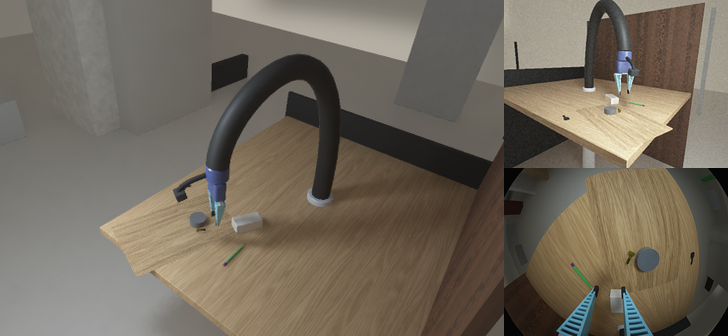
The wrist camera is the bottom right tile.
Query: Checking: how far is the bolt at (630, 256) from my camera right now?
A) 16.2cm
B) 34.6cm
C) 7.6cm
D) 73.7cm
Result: A) 16.2cm
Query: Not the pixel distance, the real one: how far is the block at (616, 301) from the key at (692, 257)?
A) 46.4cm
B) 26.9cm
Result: B) 26.9cm
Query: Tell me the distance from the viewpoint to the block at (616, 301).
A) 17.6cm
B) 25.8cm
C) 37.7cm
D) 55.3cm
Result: A) 17.6cm
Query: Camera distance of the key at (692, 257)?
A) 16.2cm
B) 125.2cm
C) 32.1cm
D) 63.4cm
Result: A) 16.2cm
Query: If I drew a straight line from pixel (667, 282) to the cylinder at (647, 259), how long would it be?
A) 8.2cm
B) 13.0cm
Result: B) 13.0cm
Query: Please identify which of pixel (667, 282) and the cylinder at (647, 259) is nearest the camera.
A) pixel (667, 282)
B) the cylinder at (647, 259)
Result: B) the cylinder at (647, 259)
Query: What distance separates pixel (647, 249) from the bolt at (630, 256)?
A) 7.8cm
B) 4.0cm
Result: B) 4.0cm
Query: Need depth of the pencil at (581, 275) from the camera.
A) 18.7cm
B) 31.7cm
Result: A) 18.7cm
